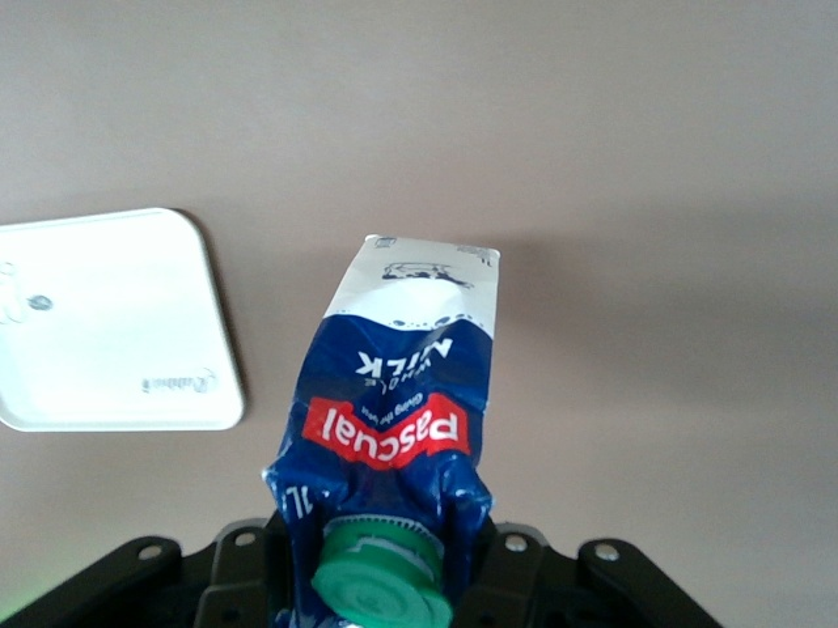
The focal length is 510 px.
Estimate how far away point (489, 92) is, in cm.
36.8
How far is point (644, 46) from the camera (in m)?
0.340
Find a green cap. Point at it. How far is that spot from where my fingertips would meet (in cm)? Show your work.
Where the fingertips would meet: pixel (388, 500), depth ≈ 16.4 cm
Green cap: pixel (384, 573), depth ≈ 11.4 cm
Ahead = object depth - fingertip depth = 11.4 - 16.4 = -5.0 cm
Right of the fingertips ≈ 0.2 cm
Down from the fingertips ≈ -0.2 cm
Distance = √(ahead² + right² + down²) = √((-5.0)² + 0.2² + (-0.2)²) = 5.0 cm
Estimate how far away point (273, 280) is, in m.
0.452
